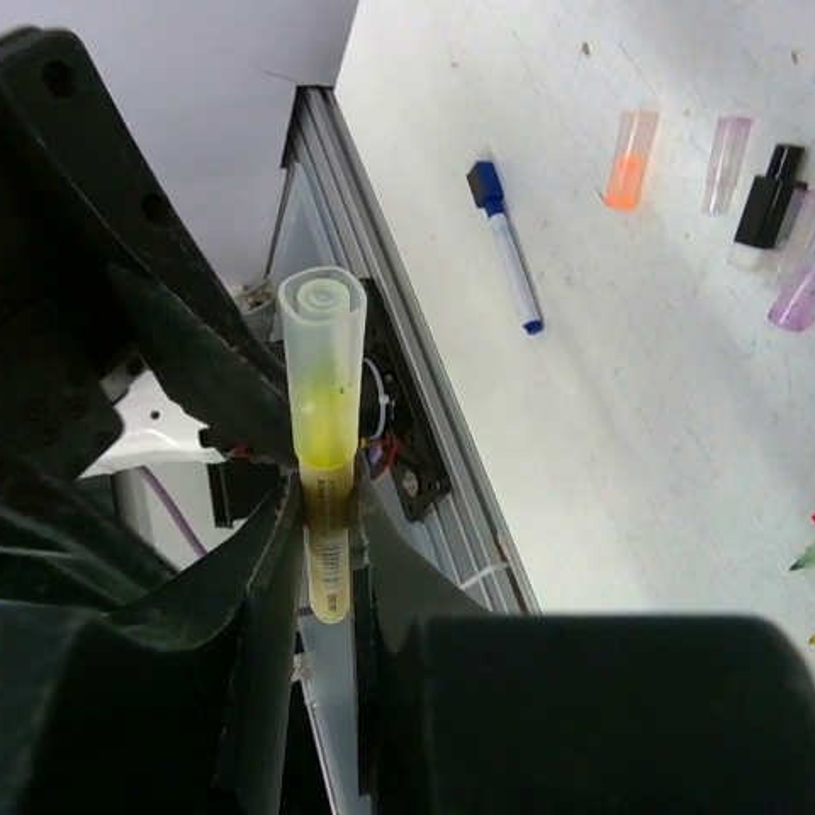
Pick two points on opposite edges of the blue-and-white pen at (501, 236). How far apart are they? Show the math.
Actual span ≈ 10.3 cm
Edges: (477, 162), (534, 333)
Span in pixels = √((534 - 477)² + (333 - 162)²) = 180 px
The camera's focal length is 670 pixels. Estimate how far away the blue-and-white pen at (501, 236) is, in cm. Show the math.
Distance from the camera = focal length · actual span / span in pixels = 670 · 10.3 / 180 = 38.3 cm
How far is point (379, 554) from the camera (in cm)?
10.0
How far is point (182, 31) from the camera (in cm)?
54.9
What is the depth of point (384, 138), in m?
0.500
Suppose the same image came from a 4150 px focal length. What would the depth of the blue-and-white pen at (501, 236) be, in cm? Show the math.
Distance from the camera = focal length · actual span / span in pixels = 4150 · 10.3 / 180 = 237.5 cm
